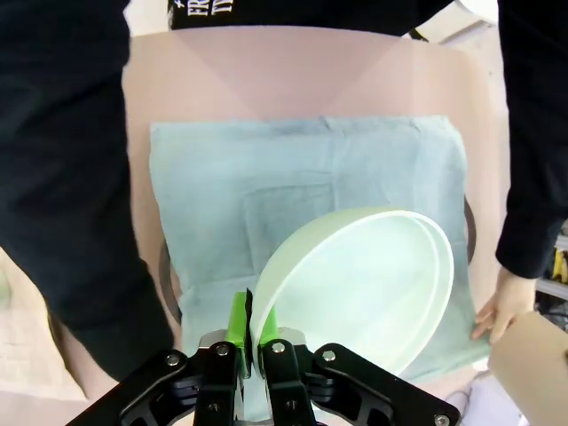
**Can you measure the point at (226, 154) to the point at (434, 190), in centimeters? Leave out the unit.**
28.4

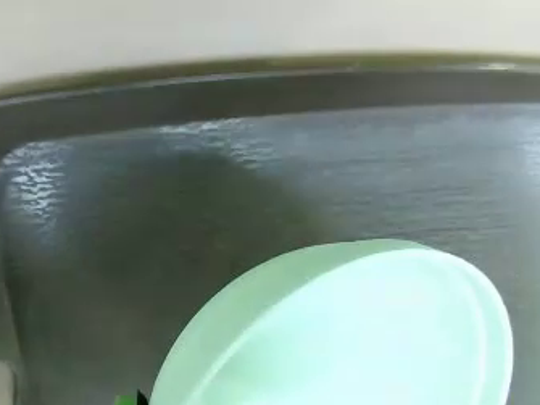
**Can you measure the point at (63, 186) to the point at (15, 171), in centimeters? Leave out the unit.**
2.0

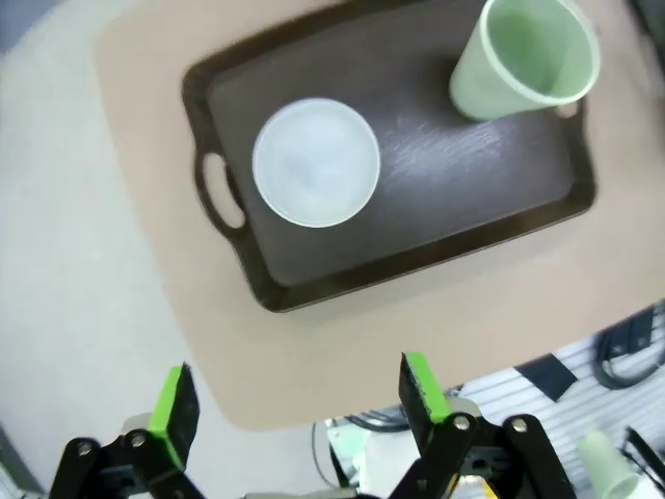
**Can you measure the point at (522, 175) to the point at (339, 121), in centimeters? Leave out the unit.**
19.8

